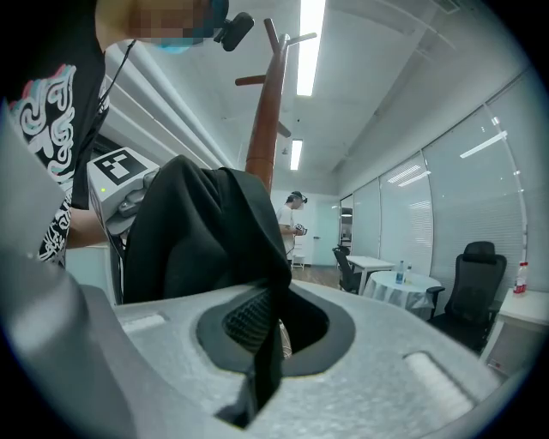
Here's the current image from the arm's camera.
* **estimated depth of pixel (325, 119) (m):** 2.16
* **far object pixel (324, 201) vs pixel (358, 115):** pixel (324, 201)
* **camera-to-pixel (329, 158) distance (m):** 3.48
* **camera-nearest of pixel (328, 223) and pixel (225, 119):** pixel (225, 119)
